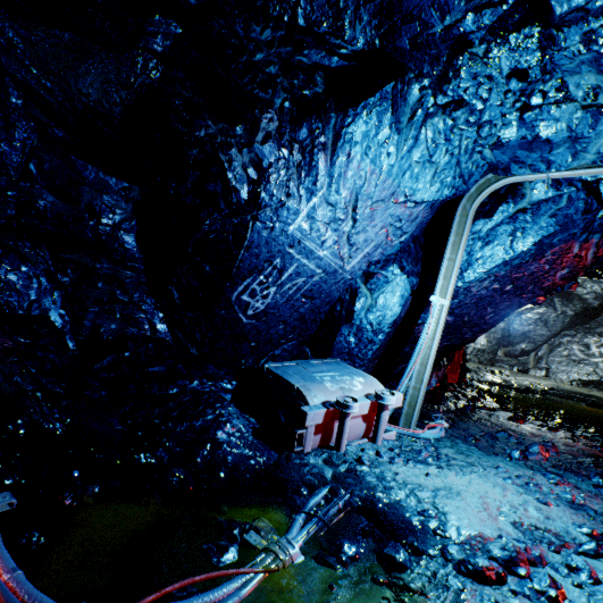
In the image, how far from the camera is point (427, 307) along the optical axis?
592cm

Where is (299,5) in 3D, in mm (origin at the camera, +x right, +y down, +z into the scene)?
(-26, -2685, 3384)

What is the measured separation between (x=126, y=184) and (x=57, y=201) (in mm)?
730

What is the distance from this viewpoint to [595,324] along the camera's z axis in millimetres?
17748

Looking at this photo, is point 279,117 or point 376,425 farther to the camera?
point 376,425

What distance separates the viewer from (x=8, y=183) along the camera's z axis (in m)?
3.56

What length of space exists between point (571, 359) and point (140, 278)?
1987cm

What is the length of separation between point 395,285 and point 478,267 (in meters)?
1.15

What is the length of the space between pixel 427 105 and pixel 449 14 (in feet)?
2.73

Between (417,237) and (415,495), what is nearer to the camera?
(415,495)

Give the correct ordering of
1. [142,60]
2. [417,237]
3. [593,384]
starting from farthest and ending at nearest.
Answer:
[593,384]
[417,237]
[142,60]

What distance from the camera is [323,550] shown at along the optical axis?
2.54 m

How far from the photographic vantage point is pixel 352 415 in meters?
4.26

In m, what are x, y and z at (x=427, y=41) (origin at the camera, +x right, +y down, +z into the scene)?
(1.16, -2.40, 3.48)

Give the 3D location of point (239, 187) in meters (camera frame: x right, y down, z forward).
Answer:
(-0.67, -1.20, 3.89)

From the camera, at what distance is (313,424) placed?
3.90 metres

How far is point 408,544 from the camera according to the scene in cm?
272

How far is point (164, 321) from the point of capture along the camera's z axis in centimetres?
487

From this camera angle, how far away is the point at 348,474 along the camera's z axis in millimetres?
3636

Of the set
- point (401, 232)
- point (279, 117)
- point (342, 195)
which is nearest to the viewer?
point (279, 117)

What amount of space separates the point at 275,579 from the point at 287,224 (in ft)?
11.0

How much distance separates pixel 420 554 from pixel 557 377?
18.6m

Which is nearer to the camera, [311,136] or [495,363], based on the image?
[311,136]
